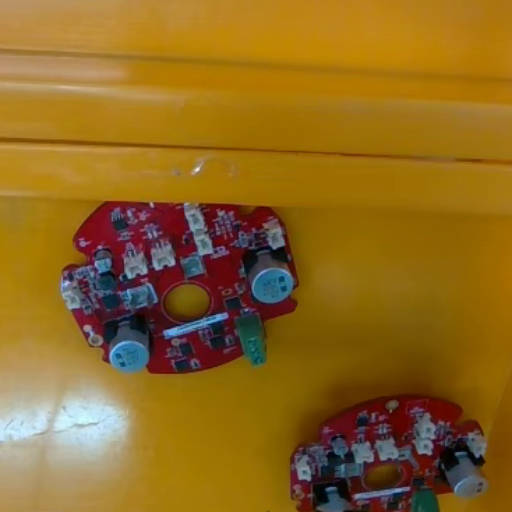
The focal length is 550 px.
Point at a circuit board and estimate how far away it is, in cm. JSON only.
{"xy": [130, 264], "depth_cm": 21.1}
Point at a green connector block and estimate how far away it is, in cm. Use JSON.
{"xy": [423, 505], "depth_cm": 27.0}
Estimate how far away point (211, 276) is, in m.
0.220
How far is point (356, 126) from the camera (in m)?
0.145
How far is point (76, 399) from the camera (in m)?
0.249
